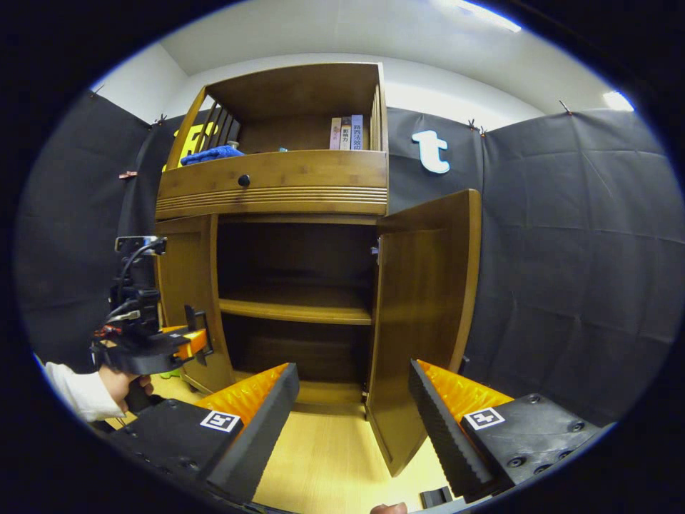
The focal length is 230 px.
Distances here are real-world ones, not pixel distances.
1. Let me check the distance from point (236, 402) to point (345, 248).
Around 74.9 cm.
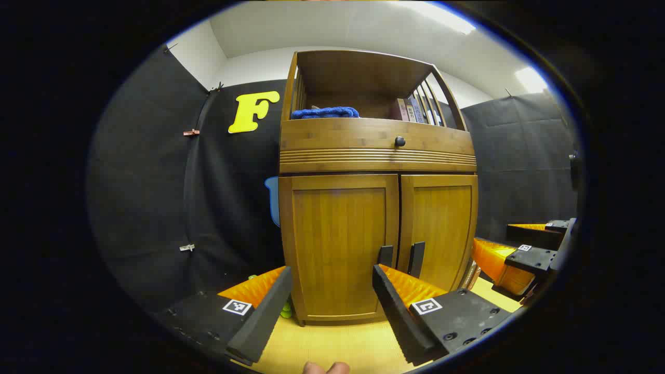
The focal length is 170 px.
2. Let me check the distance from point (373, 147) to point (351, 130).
Around 7.0 cm.
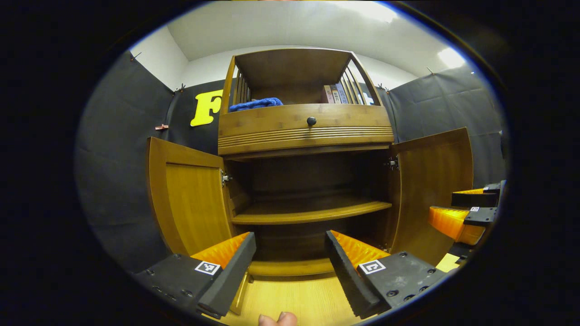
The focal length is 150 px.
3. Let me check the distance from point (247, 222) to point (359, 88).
Around 76.6 cm.
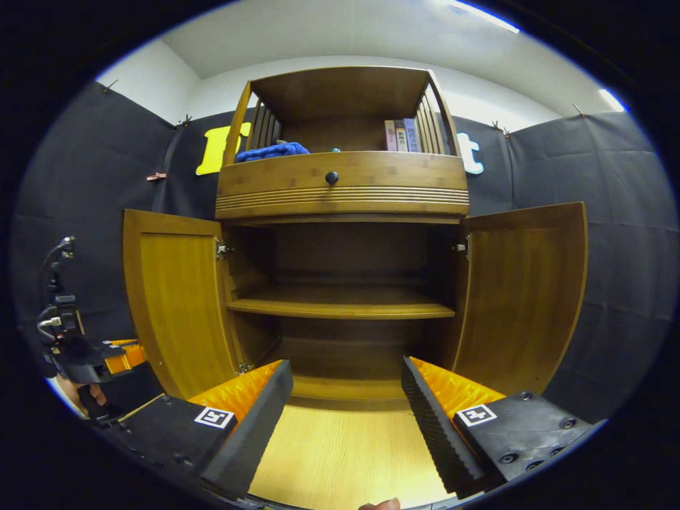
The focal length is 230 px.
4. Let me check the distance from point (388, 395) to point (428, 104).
Around 98.6 cm.
